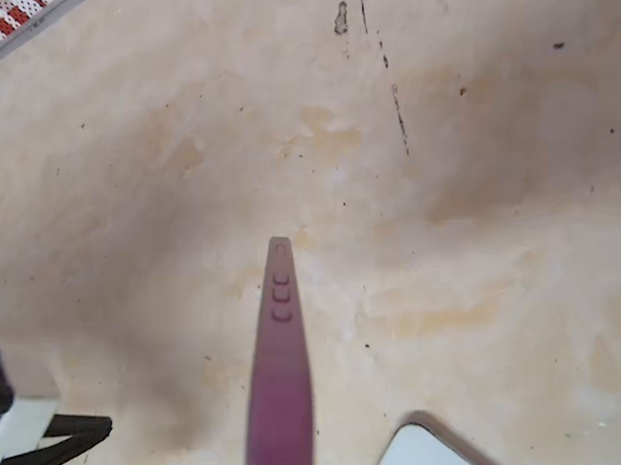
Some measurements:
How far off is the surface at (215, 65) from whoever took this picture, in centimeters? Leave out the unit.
38
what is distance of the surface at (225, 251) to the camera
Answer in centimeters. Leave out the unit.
34
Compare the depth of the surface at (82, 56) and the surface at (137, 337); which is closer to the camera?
surface at (137, 337)
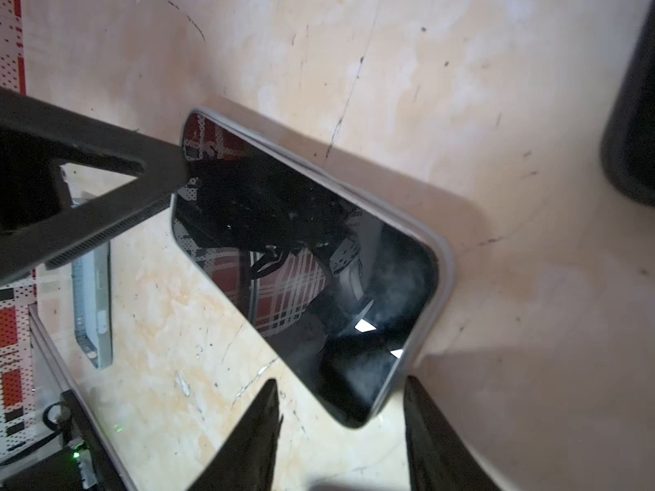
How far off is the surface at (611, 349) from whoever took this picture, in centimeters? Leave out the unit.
7
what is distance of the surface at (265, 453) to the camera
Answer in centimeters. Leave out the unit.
8
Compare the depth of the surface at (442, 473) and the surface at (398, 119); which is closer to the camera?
surface at (442, 473)
